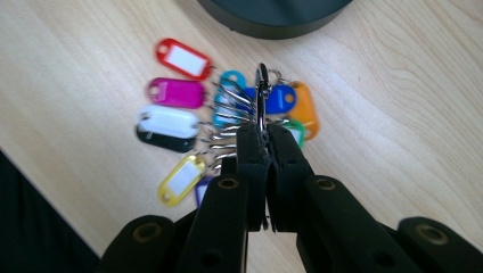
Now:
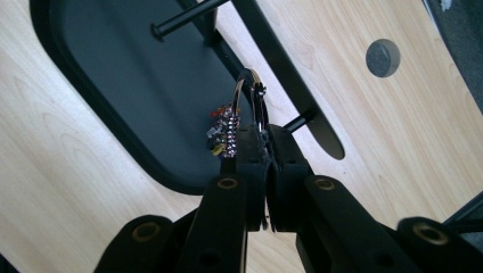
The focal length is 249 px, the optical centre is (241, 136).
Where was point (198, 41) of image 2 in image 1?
out of view
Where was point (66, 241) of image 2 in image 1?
[86, 131]
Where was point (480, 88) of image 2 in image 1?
out of view
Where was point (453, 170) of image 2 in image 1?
out of view
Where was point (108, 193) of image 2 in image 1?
[142, 55]
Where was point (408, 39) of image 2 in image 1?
out of view
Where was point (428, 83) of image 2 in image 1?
out of view
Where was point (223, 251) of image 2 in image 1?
on the gripper
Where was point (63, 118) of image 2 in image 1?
out of view
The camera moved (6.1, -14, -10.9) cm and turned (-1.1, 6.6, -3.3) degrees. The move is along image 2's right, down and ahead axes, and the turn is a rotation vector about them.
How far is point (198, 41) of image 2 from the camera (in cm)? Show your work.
Same point in image 1: out of view, so can't triangulate
Depth by eye ≈ 28.6 cm
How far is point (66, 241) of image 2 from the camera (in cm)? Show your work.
Same point in image 1: (86, 131)
Lens distortion: small
With the camera's turn undone = (86, 131) rotated by (1.1, -6.6, 3.3) degrees = (44, 115)
Shift in y = 115 − 241 = -126 px
Pixels from centre = 115 − 136 = -21 px
Depth = (focal length × move down − pixels from centre × move ahead) / shift = (249 × (-14) − (-21) × (-10.9)) / (-126) = (-3486 − 228.9) / (-126) = -3714.9 / (-126) = 29.5 cm
